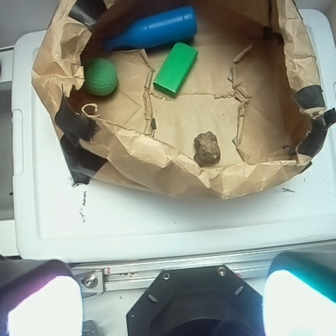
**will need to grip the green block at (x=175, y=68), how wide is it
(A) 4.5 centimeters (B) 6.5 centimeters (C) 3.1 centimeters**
C

